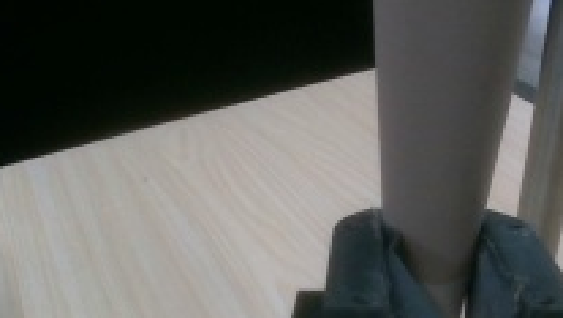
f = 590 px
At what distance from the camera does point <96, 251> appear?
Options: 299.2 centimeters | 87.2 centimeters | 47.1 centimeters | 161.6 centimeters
47.1 centimeters
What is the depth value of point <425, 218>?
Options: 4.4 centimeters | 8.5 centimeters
8.5 centimeters
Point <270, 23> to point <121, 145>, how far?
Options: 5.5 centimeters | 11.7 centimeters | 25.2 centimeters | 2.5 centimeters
25.2 centimeters
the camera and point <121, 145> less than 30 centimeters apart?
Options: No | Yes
No
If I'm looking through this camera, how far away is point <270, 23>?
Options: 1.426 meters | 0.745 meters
0.745 meters
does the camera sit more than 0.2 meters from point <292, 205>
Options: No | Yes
Yes
